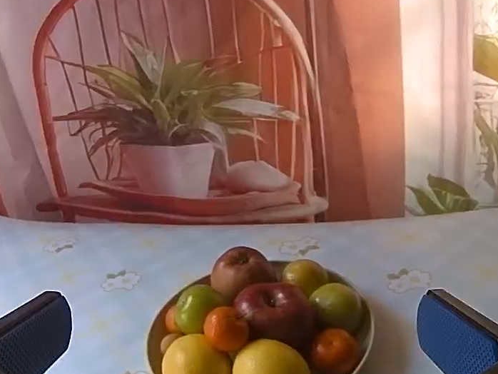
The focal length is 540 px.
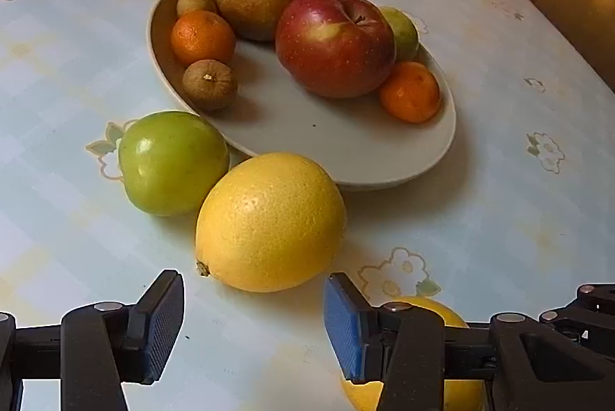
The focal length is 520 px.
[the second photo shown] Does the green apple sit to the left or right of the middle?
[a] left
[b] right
[a] left
